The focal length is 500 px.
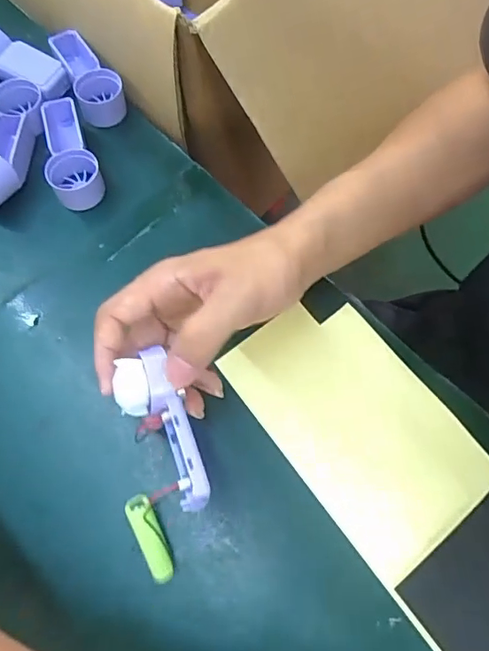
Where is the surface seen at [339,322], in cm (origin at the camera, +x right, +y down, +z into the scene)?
(7.1, -0.4, 37.1)

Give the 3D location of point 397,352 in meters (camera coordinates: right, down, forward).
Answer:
(0.110, 0.017, 0.366)

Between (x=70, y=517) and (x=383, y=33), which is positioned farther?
(x=383, y=33)

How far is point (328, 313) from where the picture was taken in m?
0.37

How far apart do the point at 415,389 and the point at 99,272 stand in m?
0.25

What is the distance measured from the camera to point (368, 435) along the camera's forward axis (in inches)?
14.37

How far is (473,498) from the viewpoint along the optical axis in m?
0.34

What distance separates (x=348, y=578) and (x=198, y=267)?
21.2cm

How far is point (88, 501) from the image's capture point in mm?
341

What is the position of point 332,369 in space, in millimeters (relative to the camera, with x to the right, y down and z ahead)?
(65, 31, 373)

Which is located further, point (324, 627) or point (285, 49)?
point (285, 49)

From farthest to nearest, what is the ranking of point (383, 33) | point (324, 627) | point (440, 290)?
point (440, 290) → point (383, 33) → point (324, 627)

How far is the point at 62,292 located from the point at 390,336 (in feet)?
0.81

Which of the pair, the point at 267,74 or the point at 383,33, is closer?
the point at 267,74

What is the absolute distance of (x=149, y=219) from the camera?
15.52 inches

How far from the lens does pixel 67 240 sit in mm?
383

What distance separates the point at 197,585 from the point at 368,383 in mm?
171

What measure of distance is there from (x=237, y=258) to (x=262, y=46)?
175 mm

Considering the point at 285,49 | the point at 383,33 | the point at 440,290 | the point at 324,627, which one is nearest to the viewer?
the point at 324,627

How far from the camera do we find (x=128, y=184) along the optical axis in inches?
15.94

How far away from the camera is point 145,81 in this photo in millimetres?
400

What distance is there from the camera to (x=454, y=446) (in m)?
0.35

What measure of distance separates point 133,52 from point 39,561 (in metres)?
0.38
